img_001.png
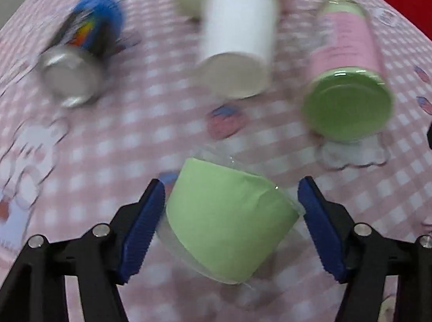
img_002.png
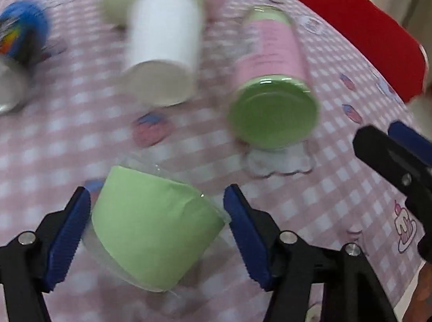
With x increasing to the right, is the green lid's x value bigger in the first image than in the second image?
yes
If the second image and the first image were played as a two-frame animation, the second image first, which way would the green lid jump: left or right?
right
